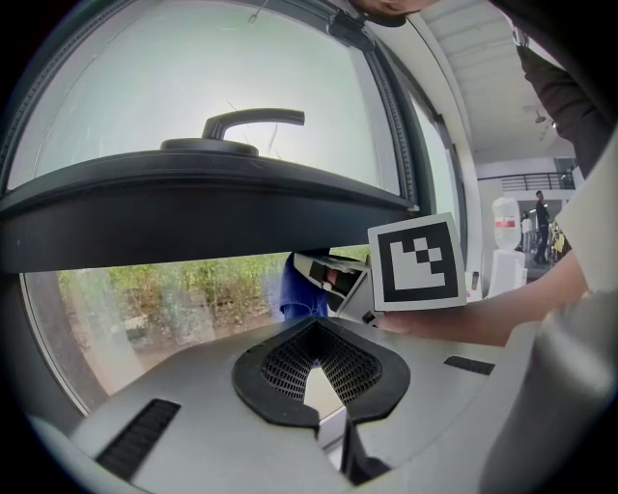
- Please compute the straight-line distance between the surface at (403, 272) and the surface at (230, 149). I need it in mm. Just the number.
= 211
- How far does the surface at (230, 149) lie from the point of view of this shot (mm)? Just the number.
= 138
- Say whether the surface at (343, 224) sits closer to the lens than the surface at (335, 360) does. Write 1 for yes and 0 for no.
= 0
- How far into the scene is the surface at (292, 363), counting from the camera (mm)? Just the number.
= 75
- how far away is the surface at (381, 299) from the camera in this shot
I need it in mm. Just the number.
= 95
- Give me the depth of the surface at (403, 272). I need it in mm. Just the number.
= 90
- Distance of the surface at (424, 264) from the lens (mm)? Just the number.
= 82
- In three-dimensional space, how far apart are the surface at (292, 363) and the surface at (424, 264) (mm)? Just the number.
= 106
